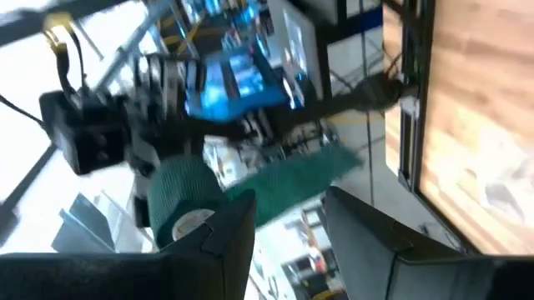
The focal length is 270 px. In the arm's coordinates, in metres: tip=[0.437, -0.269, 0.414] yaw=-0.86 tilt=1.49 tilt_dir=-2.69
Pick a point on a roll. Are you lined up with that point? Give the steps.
Roll: pixel (179, 200)
Spot straight below the gripper: right of the image
Error right in the image ≈ -0.005 m
Error up in the image ≈ -0.056 m
Image right, in the arm's axes = (cos(yaw), sin(yaw)) = (cos(-0.86), sin(-0.86)) = (0.652, -0.758)
Image up, in the arm's axes = (-sin(yaw), cos(yaw)) = (0.758, 0.652)
Move = error right * image right + error up * image up = -0.005 * (0.652, -0.758) + (-0.056) * (0.758, 0.652) = (-0.046, -0.033) m
New position = tip + move = (0.437, -0.269) + (-0.046, -0.033) = (0.391, -0.302) m
Distance to move = sqrt((-0.046)^2 + (-0.033)^2) = 0.057 m
Lined up (within 0.02 m)? 0.057 >= 0.02, so no
